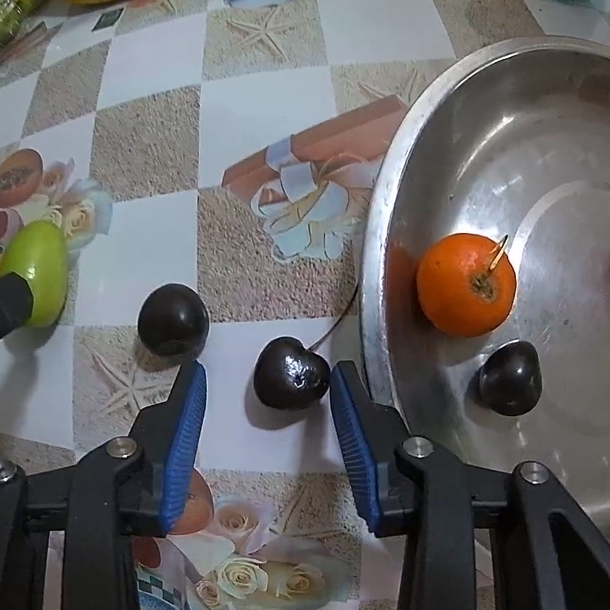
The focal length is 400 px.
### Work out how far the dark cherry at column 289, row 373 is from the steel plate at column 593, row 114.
approx. 18.9 cm

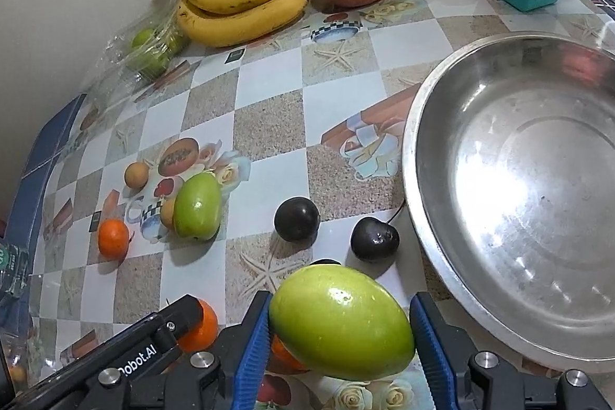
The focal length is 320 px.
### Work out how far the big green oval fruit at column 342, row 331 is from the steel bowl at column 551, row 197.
approx. 16.3 cm

